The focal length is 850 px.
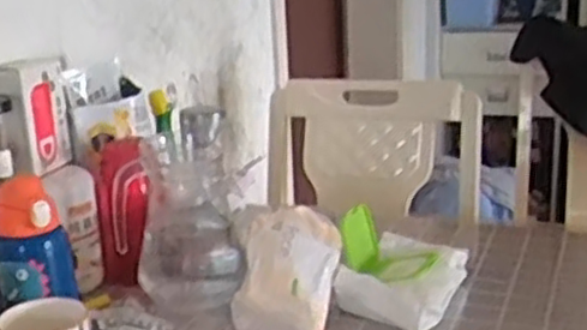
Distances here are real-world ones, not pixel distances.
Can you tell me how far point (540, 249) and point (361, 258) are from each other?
308mm

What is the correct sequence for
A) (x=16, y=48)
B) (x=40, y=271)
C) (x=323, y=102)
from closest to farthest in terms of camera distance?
(x=40, y=271) < (x=16, y=48) < (x=323, y=102)

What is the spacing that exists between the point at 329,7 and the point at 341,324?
2080mm

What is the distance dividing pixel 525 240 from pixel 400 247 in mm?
254

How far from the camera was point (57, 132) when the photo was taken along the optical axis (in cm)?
108.1

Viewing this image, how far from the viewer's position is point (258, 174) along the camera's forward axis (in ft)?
5.334

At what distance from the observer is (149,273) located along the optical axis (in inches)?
40.31

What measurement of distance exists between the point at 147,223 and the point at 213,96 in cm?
66.1

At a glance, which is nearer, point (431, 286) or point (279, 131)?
point (431, 286)

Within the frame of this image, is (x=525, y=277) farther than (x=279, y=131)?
No

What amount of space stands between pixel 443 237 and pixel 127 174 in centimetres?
59.0

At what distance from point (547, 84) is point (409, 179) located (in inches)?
23.90

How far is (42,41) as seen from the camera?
1145 millimetres

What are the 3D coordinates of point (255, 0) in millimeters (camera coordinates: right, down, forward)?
(-84, -353, 1843)

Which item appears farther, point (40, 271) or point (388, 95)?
point (388, 95)

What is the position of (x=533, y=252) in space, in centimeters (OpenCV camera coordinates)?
(33.6, 12.4, 121.1)

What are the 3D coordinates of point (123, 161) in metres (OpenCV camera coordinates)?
(-0.215, -0.005, 1.058)

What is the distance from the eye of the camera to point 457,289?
3.391ft

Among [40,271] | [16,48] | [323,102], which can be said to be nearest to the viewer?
[40,271]

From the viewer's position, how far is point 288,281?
0.879 metres

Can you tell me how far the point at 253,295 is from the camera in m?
0.902

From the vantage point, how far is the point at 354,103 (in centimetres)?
165.0

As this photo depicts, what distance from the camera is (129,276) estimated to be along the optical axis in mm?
1066
